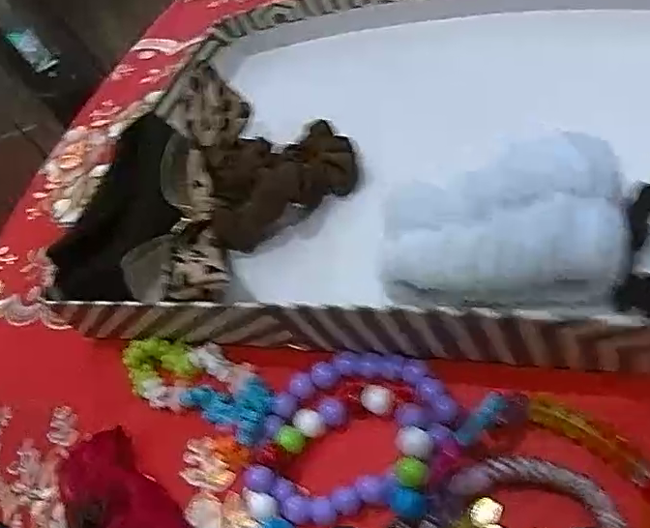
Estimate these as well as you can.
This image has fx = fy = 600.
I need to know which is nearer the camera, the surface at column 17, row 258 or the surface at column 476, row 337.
The surface at column 476, row 337.
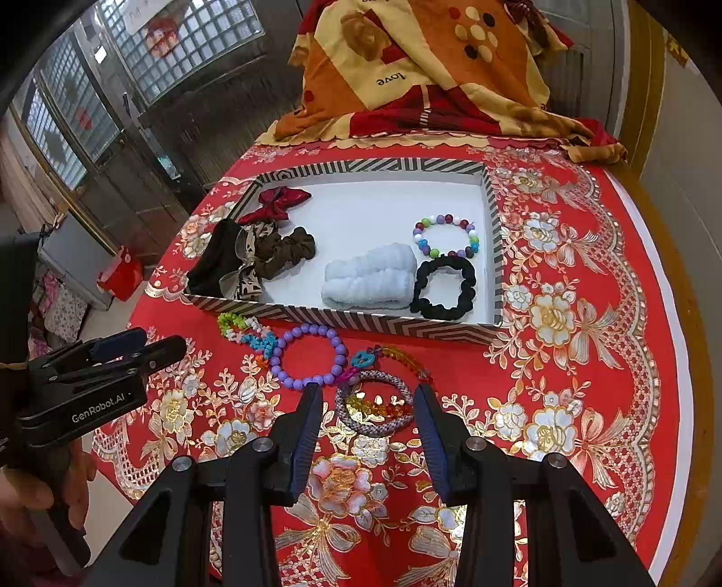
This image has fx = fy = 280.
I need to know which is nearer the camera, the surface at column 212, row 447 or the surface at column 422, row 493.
The surface at column 422, row 493.
